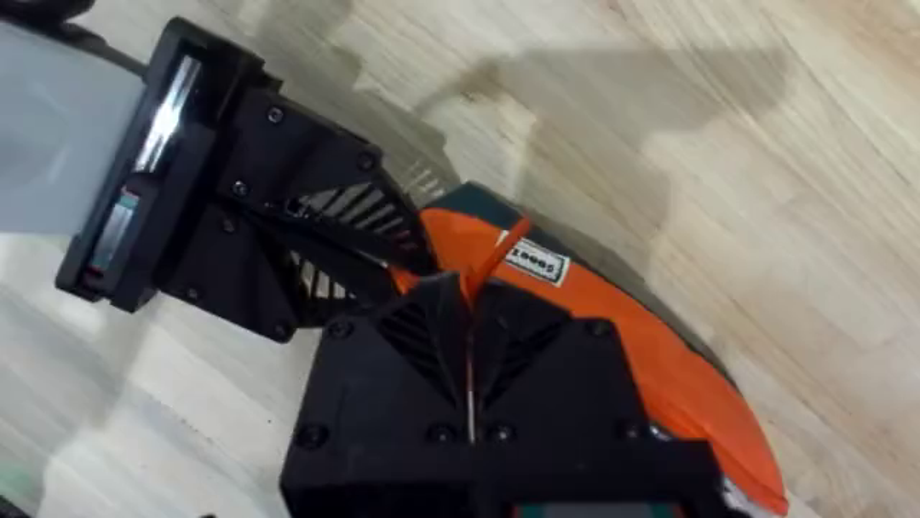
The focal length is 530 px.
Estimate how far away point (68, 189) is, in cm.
16.0
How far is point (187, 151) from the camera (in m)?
0.172
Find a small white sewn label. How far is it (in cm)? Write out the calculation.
Pixel: (532, 258)
Edge pixels: (512, 249), (566, 273)
Size in the image = √((566 − 512)² + (273 − 249)²) = 59 px
True size ≈ 2.8 cm
Depth = focal length × true size / size in the image = 530 × 2.8 / 59 = 25.2 cm
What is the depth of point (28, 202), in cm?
15.2
